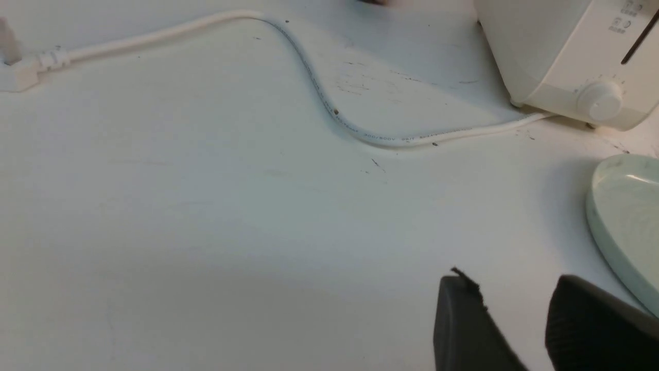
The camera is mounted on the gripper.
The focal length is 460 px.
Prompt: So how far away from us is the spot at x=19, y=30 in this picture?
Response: Approximately 30.2 cm.

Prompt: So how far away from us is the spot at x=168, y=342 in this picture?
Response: Approximately 19.5 cm.

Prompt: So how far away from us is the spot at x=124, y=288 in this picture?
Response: Approximately 20.4 cm.

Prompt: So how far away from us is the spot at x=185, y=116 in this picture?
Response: Approximately 29.1 cm.

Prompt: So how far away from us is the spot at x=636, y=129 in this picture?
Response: Approximately 48.1 cm.

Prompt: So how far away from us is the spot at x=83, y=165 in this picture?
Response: Approximately 24.3 cm.

